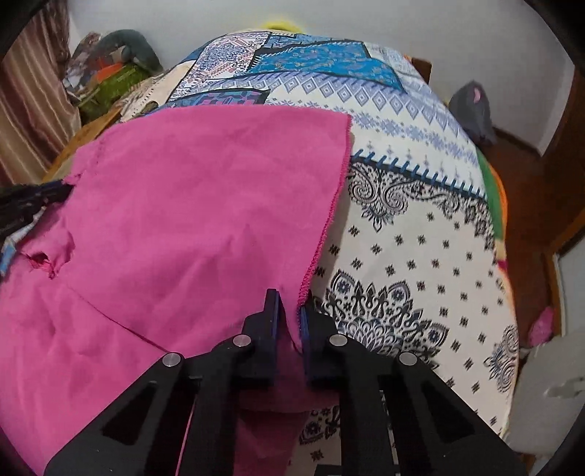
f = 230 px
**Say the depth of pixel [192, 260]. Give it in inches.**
around 4.8 inches

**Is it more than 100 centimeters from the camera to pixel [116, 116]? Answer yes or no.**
no

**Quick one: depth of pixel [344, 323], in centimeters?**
around 11.8 centimeters

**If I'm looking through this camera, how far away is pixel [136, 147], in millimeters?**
around 159 millimeters

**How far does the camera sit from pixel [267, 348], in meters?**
around 0.077 meters

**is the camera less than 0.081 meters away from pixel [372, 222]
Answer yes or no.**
no

